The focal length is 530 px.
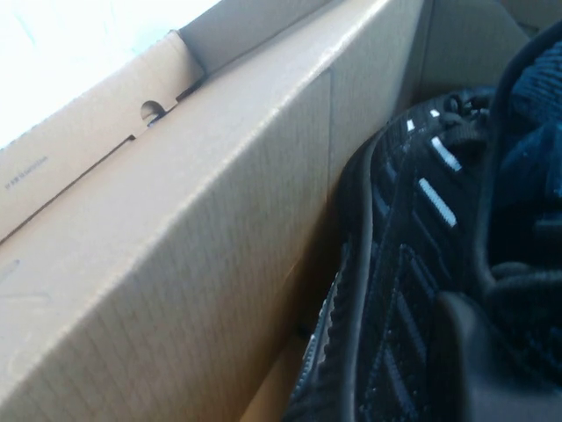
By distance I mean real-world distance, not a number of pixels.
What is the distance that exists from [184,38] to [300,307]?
234mm

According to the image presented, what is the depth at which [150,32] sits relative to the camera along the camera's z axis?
1.202 ft

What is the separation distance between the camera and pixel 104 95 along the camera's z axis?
33.4cm

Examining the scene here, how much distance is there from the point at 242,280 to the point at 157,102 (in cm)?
22.1

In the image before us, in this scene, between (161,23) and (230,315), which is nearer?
(230,315)

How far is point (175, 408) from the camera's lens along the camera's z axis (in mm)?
160

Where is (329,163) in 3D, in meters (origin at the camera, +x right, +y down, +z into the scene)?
(0.021, -0.024, 0.216)

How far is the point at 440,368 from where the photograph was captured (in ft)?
0.350

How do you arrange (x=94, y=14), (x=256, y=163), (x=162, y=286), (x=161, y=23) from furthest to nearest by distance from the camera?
(x=161, y=23) → (x=94, y=14) → (x=256, y=163) → (x=162, y=286)

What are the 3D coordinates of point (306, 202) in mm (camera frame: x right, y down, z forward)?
(11, -8, 206)

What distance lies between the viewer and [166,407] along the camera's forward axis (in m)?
0.155

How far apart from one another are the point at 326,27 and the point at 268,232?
10.9cm

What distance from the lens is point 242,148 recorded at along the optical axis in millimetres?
153

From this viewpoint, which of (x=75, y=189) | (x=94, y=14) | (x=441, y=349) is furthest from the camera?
(x=94, y=14)

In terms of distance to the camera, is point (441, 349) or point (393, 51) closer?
point (441, 349)

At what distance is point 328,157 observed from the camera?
214mm

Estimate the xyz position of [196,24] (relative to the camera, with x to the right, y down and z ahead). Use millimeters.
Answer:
(-57, -138, 371)

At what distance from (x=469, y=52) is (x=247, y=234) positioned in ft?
0.623

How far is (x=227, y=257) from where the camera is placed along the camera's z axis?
0.532 feet

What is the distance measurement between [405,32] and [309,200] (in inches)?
4.11

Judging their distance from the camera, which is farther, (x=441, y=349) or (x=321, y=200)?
(x=321, y=200)

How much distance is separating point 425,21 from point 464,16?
0.070ft

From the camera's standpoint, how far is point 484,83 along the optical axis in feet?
0.969
